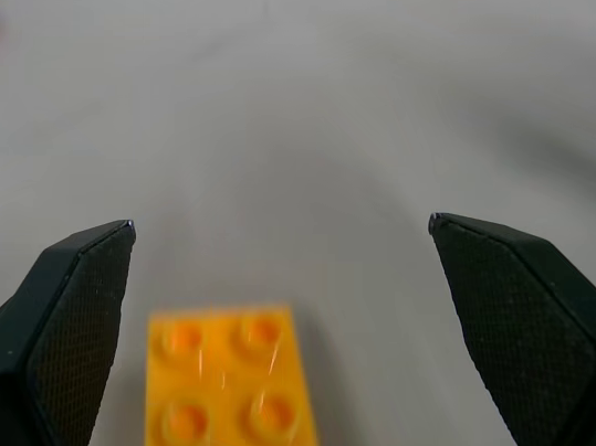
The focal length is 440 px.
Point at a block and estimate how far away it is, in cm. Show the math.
Position in the image: (229, 391)
Edge pixels: (146, 389), (306, 389)
Size in the image = 306 - 146 = 160 px
True size ≈ 3.7 cm
Depth = focal length · true size / size in the image = 440 · 3.7 / 160 = 10.2 cm
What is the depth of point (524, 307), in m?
0.068
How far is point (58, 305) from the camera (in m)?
0.063
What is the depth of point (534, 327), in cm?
6.6
